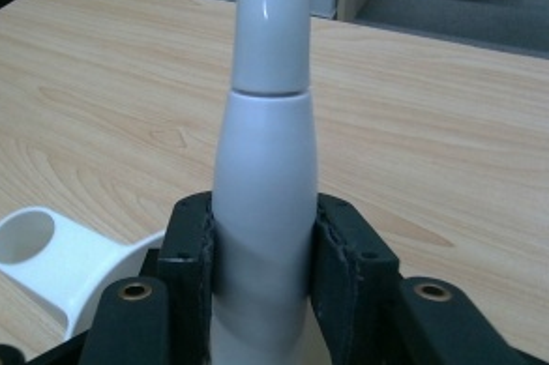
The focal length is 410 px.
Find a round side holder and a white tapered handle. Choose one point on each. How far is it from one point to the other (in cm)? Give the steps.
Round side holder: pixel (38, 240), depth: about 12.7 cm
White tapered handle: pixel (263, 191), depth: about 8.1 cm
Offset across the image: about 6.7 cm
Depth offset = 12.7 - 8.1 = 4.6 cm
Straight-line distance = sqrt(offset across the image^2 + depth offset^2) = sqrt(6.7^2 + 4.6^2) = 8.1 cm
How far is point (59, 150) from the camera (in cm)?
29.1
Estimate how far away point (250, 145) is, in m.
0.079
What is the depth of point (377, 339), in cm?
7.4
